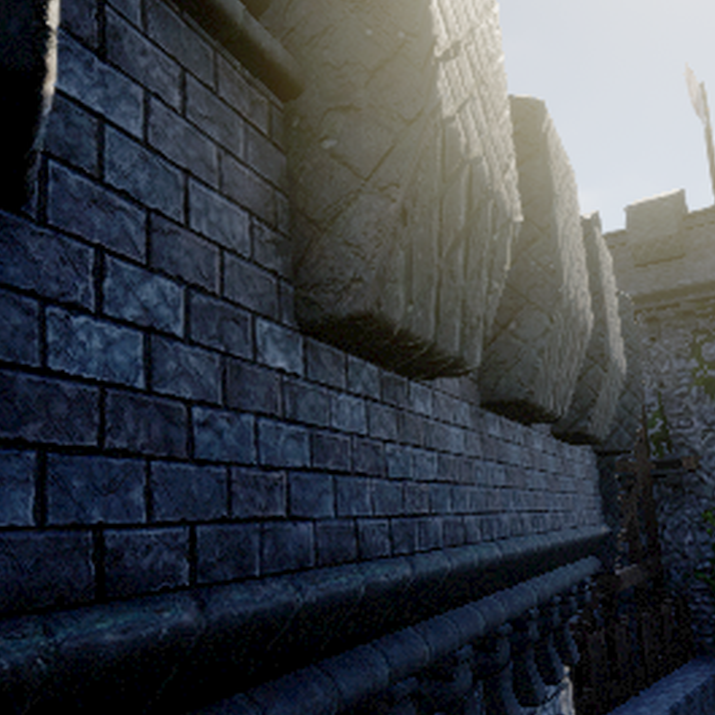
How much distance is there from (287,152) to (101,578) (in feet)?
5.56

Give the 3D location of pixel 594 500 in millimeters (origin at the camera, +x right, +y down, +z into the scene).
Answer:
(2423, 1514, 9690)

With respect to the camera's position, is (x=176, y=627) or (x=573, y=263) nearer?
(x=176, y=627)

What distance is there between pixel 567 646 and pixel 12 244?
8.57m

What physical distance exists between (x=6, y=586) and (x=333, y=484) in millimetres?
1588

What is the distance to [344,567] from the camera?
2.89m

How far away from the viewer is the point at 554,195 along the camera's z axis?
527cm

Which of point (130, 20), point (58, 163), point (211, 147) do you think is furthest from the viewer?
point (211, 147)

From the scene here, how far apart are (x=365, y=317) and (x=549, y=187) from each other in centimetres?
284

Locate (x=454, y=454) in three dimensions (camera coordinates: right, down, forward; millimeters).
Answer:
(458, 490, 4511)

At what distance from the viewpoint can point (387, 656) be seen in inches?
137

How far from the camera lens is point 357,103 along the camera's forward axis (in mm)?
2860

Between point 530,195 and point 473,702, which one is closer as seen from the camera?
point 530,195

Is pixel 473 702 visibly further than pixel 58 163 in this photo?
Yes

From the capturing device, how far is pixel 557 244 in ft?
17.1

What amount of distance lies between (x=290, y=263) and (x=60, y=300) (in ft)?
4.00

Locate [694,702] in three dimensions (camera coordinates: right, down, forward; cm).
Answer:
(739, 780, 2099)

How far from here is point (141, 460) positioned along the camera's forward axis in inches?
75.1

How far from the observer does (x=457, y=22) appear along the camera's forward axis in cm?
321

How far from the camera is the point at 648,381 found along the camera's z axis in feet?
90.1

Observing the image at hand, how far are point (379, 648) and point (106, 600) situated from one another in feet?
6.44

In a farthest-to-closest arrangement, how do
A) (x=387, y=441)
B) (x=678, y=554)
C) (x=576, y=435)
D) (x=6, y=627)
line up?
(x=678, y=554) > (x=576, y=435) > (x=387, y=441) > (x=6, y=627)

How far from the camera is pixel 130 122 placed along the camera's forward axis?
6.69 feet
